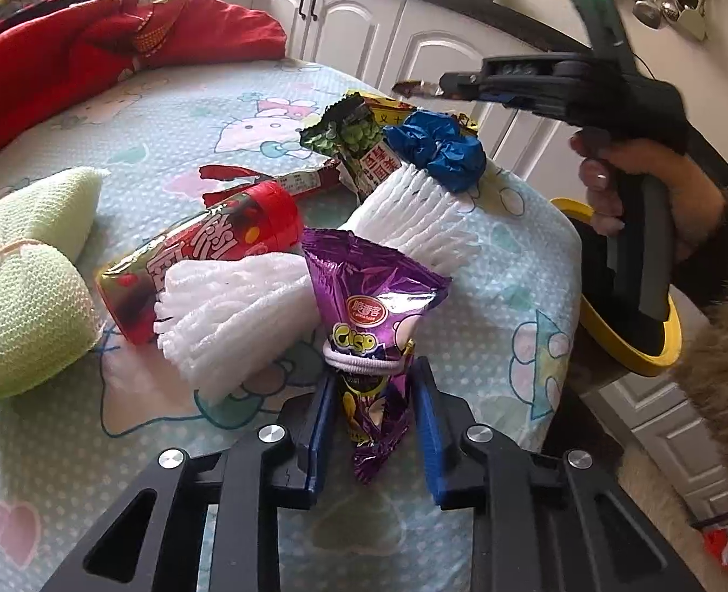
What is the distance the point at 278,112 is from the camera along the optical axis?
0.805ft

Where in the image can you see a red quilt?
(74, 57)

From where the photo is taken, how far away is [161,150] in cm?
18.3

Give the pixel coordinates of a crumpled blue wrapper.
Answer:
[440, 149]

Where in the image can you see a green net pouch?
[26, 285]

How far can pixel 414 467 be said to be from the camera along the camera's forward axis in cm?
11.1

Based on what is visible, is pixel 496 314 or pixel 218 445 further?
pixel 496 314

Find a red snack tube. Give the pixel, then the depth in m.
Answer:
[210, 252], 0.117 m

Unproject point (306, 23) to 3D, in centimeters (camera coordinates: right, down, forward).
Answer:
(-20.1, -92.4, 84.3)

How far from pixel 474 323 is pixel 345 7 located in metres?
1.043

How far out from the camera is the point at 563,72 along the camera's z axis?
0.115m

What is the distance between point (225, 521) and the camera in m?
0.050

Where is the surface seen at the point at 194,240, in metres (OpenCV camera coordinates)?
(-0.065, -0.021, 0.114)

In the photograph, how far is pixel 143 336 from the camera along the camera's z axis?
0.339 feet

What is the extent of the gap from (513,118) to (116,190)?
72.2cm

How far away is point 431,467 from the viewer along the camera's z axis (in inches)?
2.95

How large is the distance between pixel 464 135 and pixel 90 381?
279mm

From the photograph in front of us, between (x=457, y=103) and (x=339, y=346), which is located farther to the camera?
(x=457, y=103)

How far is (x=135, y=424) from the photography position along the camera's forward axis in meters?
0.093

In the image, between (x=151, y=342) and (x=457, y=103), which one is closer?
(x=151, y=342)

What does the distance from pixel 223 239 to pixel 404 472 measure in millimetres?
111

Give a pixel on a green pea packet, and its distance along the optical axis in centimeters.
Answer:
(353, 136), 17.6 centimeters

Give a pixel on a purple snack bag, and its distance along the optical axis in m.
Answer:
(372, 296), 0.108 m
